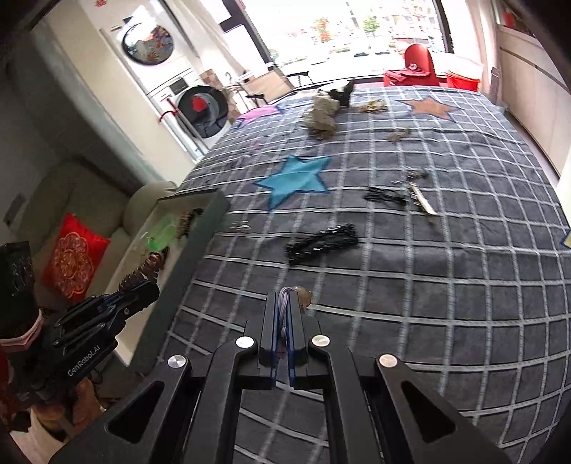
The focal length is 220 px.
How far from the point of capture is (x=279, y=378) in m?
0.168

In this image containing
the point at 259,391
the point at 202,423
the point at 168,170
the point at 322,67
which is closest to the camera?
the point at 202,423

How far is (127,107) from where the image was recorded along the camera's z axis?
0.818 m

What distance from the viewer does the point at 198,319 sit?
0.240 meters

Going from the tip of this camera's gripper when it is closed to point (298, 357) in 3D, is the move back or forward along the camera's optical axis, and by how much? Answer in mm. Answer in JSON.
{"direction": "back", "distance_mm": 59}

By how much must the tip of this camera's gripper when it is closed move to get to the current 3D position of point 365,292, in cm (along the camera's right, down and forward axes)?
(7.7, 0.7, 5.5)

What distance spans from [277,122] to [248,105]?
1798 millimetres

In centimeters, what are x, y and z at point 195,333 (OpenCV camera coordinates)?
(-9.8, 10.5, 23.0)

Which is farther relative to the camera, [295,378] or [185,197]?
[185,197]

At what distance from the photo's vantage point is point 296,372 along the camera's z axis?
0.065m

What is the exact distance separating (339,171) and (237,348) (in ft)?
0.910

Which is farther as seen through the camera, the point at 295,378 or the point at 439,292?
the point at 439,292

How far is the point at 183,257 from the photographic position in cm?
27.1

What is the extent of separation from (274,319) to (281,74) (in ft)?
6.530

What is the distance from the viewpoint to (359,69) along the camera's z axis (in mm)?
1464

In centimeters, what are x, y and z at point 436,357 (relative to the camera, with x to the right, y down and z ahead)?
(12.6, 9.1, 12.4)

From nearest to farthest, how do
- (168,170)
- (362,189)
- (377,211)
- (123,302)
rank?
1. (123,302)
2. (377,211)
3. (362,189)
4. (168,170)

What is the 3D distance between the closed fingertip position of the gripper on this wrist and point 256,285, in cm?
11.1

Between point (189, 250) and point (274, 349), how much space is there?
0.780ft

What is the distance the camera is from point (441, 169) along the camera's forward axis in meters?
0.218

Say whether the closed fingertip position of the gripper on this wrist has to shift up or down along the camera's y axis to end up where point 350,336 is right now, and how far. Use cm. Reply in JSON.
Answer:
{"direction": "down", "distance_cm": 4.2}

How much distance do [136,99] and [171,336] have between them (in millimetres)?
1322

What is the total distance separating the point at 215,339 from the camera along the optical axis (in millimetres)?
216

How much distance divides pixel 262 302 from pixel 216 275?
0.082 m

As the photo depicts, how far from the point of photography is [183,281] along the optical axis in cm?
27.2

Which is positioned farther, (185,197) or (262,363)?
(185,197)

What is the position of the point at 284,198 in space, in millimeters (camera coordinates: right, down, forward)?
(7, -62, 300)
